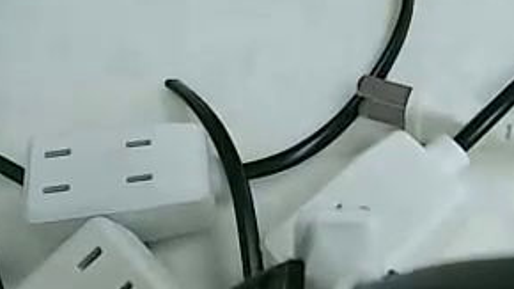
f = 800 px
### distance camera the white plug at pixel [140, 176]
Use a full sentence.
In this image, the depth of the white plug at pixel [140, 176] is roughly 8.5 inches.

### How long is the white plug at pixel [140, 176] from one end to the other? Use a full sentence.
Taking its longest dimension, the white plug at pixel [140, 176] measures about 2.0 inches.

### Jaw opening for the white plug at pixel [140, 176]? Use a full sentence.
The width across the white plug at pixel [140, 176] works out to 1.0 inches.

